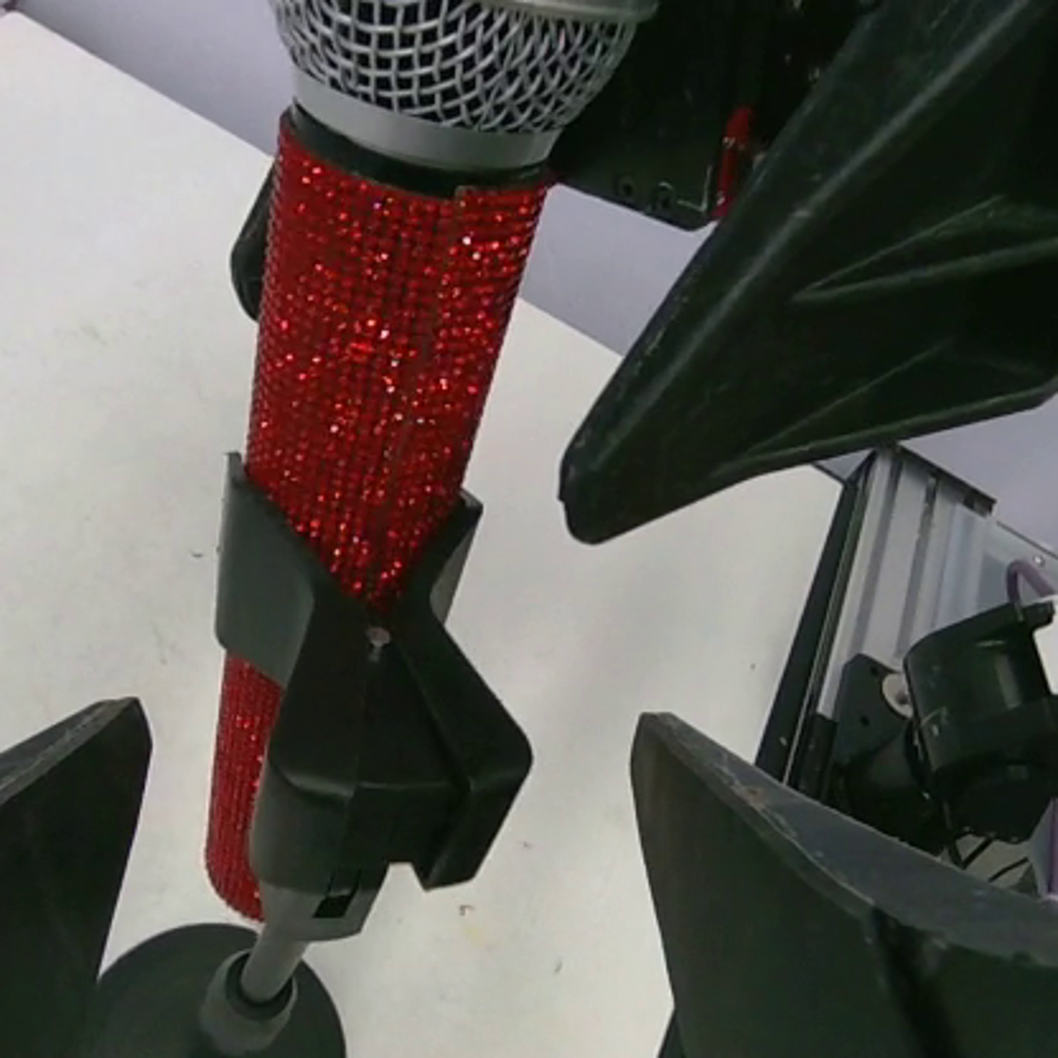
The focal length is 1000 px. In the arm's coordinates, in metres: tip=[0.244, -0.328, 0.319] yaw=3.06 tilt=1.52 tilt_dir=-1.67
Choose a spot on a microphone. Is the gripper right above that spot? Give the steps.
Microphone: at (436, 100)
Spot straight below the gripper: (383, 729)
Error right in the image ≈ -0.012 m (as if seen from straight overhead; perspective puts the point's pixel right of the landing spot)
Error up in the image ≈ 0.048 m
Image right, in the arm's axes = (cos(yaw), sin(yaw)) = (cos(3.06), sin(3.06)) = (-0.997, 0.082)
Image up, in the arm's axes = (-sin(yaw), cos(yaw)) = (-0.082, -0.997)
Move = error right × image right + error up × image up = -0.012 × (-0.997, 0.082) + 0.048 × (-0.082, -0.997) = (0.008, -0.049) m
New position = tip + move = (0.244, -0.328) + (0.008, -0.049) = (0.252, -0.377) m
Length of the move = √(0.008² + (-0.049)²) = 0.050 m
Lined up (within 0.02 m)? 0.050 ≥ 0.02, so no
